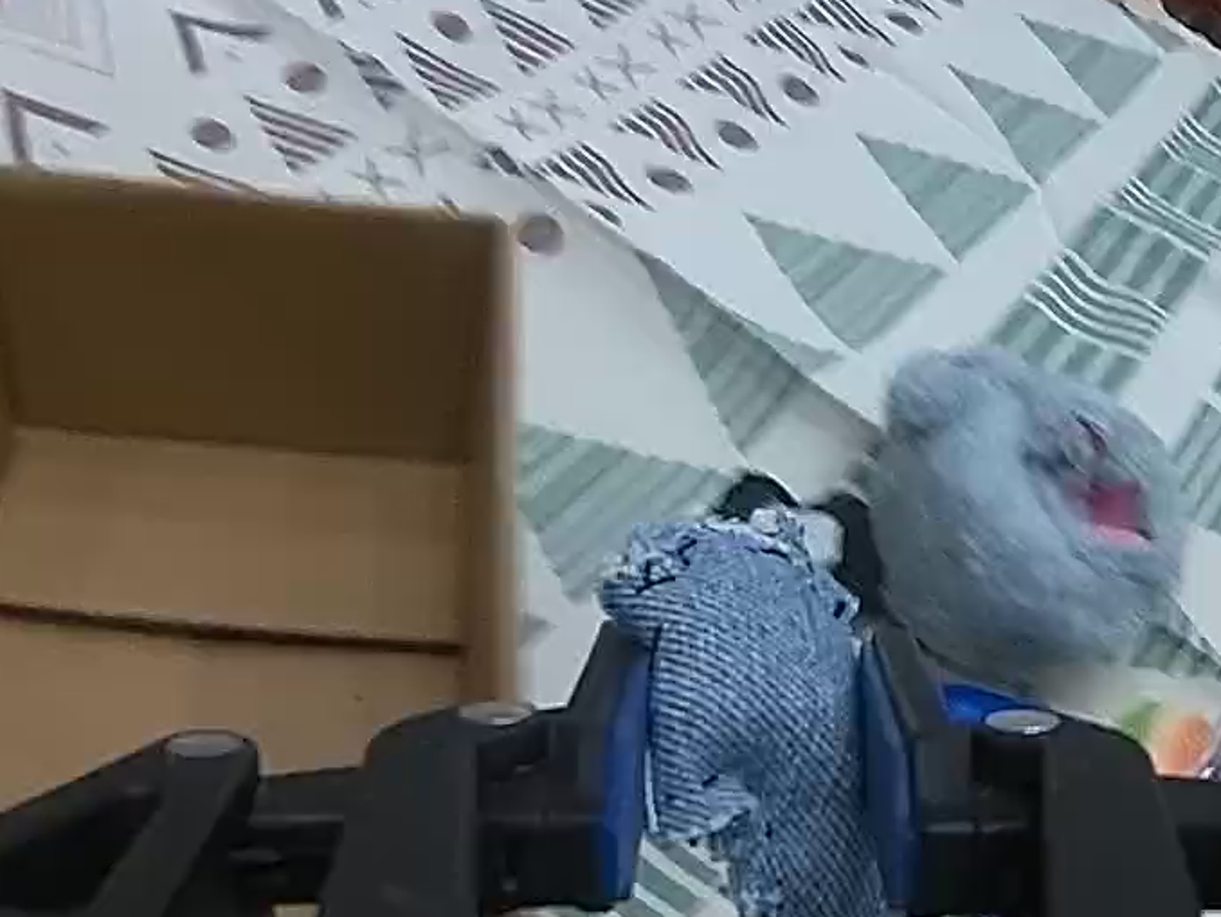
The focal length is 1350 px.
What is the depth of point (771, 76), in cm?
57.1
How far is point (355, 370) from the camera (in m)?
0.357
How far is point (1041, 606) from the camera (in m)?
0.336
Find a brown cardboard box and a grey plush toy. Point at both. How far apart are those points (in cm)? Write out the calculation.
Brown cardboard box: pixel (170, 460), depth: about 35.9 cm
Grey plush toy: pixel (1022, 501), depth: about 34.6 cm
Difference in the image plane: about 23.8 cm
Depth difference = 35.9 - 34.6 = 1.3 cm
Distance = sqrt(difference in the image plane^2 + depth difference^2) = sqrt(23.8^2 + 1.3^2) = 23.8 cm
